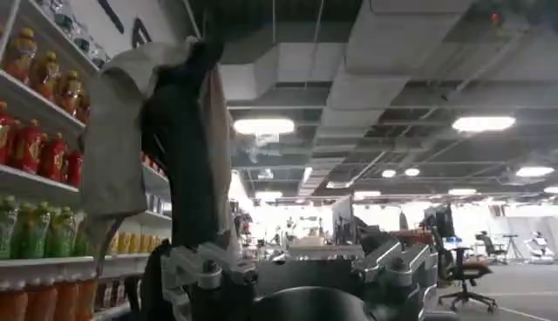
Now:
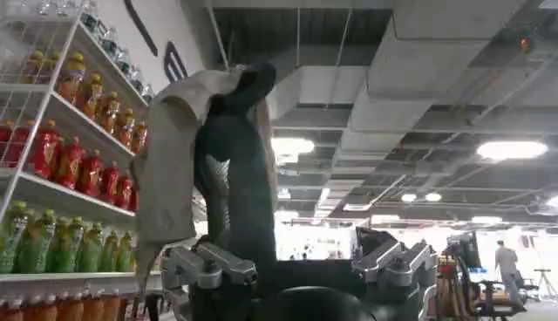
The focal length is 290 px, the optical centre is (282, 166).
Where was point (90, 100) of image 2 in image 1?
[46, 80]
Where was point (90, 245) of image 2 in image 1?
[59, 230]
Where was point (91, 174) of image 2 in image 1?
[55, 157]
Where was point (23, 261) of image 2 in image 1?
out of view
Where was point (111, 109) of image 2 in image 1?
[71, 89]
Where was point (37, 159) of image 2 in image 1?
out of view
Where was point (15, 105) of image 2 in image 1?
out of view
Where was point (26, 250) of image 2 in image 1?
out of view
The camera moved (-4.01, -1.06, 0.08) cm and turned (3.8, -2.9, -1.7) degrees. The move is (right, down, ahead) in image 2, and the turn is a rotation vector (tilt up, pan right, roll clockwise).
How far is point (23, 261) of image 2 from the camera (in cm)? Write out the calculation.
Match in image 1: out of view, so can't triangulate
Depth by eye ≈ 65.2 cm
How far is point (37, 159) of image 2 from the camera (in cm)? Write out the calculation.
Match in image 1: out of view, so can't triangulate
Depth by eye ≈ 63.5 cm
